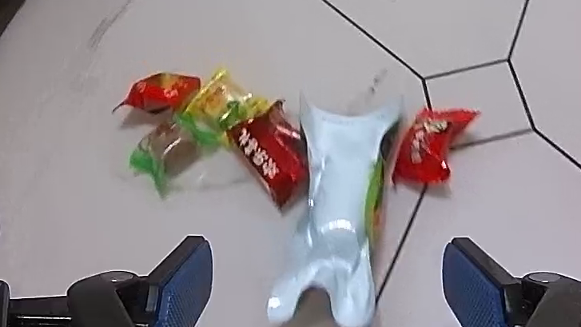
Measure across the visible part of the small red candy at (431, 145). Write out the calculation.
Real size ≈ 3.7 cm
Opposite edges: (414, 183), (448, 109)
Size in the image = √((448 - 414)² + (183 - 109)²) = 81 px
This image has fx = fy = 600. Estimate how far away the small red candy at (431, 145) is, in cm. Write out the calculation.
Distance from the camera = focal length × real size / size in the image = 600 × 3.7 / 81 = 27.4 cm
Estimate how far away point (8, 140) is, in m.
0.361
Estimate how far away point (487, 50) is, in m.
0.304
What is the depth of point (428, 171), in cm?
25.2
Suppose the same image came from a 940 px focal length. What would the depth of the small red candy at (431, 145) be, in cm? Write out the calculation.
Distance from the camera = focal length × real size / size in the image = 940 × 3.7 / 81 = 42.9 cm
